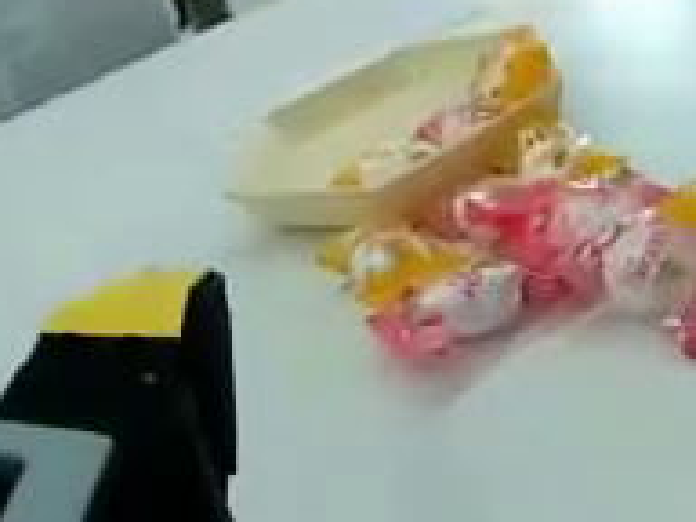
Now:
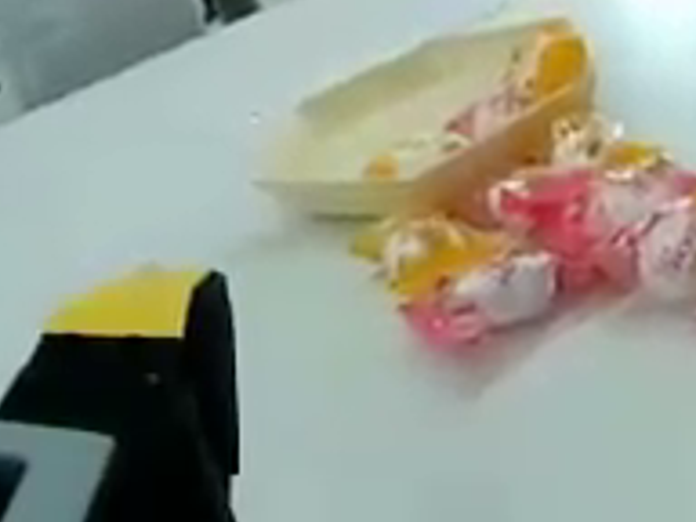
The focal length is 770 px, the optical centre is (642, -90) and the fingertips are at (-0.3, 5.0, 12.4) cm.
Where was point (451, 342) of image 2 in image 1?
[418, 353]
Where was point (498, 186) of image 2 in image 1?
[463, 196]
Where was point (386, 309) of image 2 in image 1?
[354, 321]
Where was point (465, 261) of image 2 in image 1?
[431, 272]
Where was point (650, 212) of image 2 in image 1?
[614, 223]
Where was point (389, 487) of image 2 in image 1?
[361, 497]
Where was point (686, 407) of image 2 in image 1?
[655, 416]
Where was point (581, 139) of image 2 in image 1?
[547, 149]
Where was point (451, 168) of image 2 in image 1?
[418, 177]
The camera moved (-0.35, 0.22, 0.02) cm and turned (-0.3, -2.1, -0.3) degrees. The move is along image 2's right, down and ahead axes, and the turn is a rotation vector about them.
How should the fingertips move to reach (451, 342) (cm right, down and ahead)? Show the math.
In image 1: (418, 353)
Lens distortion: too large to triangulate
Depth by eye ≈ 22.0 cm
Right of the camera ≈ -6.3 cm
Down from the camera ≈ 14.3 cm
From the fingertips = (right, down, depth) − fingertips = (-6.3, 14.3, 22.0) − (-0.3, 5.0, 12.4) = (-6.0, 9.3, 9.6) cm
Would the fingertips close on that exact spot? no
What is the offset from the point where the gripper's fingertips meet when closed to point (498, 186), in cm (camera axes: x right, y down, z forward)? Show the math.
In image 1: (463, 196)
Lens distortion: too large to triangulate
Depth by eye ≈ 30.7 cm
Right of the camera ≈ -6.1 cm
Down from the camera ≈ 11.7 cm
From the fingertips = (right, down, depth) − fingertips = (-6.1, 11.7, 30.7) − (-0.3, 5.0, 12.4) = (-5.8, 6.7, 18.3) cm
Would the fingertips close on that exact spot? no
